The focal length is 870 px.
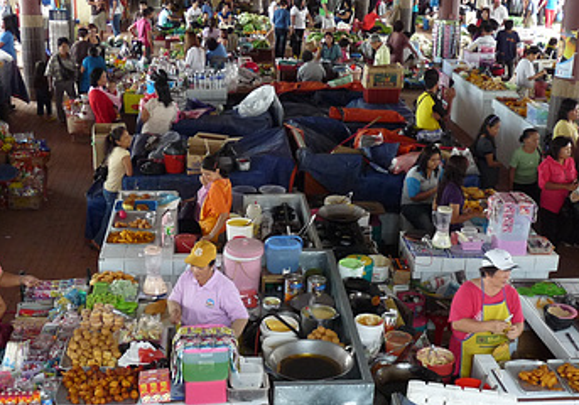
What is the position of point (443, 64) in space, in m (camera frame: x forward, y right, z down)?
(18.05, 3.15, -2.81)

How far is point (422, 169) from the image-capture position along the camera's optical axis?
906 centimetres

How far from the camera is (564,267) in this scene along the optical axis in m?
9.90

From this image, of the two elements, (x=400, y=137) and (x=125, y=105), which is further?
(x=125, y=105)

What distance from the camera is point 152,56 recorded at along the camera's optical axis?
16938mm

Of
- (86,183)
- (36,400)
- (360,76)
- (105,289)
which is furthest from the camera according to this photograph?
(360,76)

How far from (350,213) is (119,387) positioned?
3.84 metres

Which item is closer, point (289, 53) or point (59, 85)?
point (59, 85)

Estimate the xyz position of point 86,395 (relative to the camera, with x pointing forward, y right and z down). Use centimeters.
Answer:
(507, -120, 115)

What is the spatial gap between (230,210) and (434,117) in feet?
15.9

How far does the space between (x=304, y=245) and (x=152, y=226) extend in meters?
1.36

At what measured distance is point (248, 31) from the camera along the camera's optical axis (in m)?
21.2

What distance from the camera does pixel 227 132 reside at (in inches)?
438

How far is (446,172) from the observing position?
838 cm

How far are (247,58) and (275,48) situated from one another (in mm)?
3392

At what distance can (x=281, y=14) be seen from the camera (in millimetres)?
20588

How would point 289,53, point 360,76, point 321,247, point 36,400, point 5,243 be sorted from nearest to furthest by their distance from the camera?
1. point 36,400
2. point 321,247
3. point 5,243
4. point 360,76
5. point 289,53

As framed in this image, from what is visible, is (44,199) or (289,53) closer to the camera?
(44,199)

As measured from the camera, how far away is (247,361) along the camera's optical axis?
534cm

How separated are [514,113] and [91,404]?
9.92 m

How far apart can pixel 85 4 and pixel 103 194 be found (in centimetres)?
1763

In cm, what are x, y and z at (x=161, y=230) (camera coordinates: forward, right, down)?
(747, -111, 24)

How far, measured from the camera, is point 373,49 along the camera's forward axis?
59.2 feet
